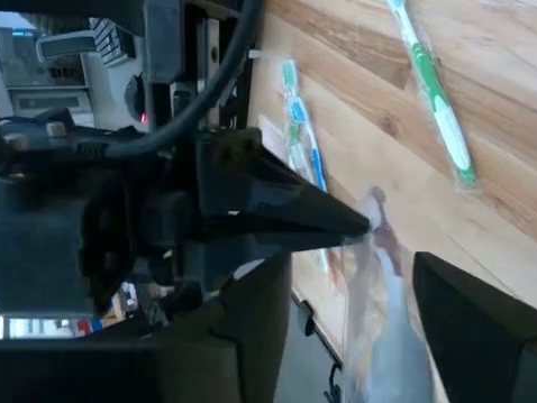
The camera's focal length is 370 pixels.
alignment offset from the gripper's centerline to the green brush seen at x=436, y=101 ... right: 8 cm / up: 3 cm
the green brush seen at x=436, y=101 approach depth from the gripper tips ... 20 cm
